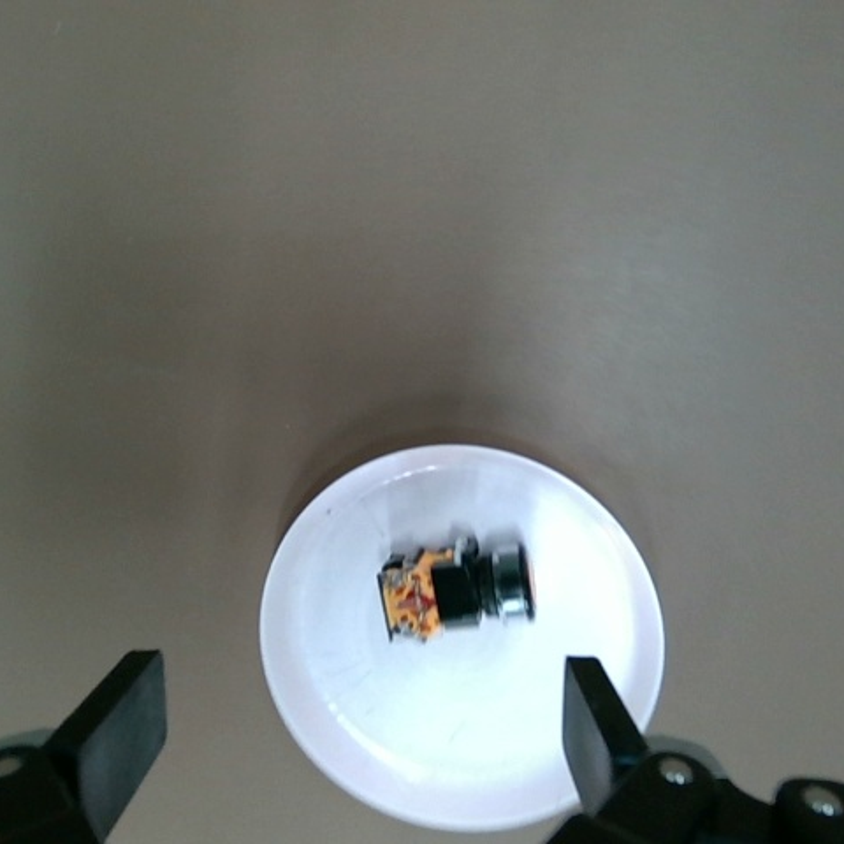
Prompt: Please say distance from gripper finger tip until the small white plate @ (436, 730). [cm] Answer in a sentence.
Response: The small white plate @ (436, 730) lies roughly 19.0cm from the fingertips.

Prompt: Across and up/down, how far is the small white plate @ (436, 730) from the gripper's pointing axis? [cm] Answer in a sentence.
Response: In the gripper frame, pointing the fingers straight at the small white plate @ (436, 730) calls for a shift of 2.2cm right and 10.8cm down.

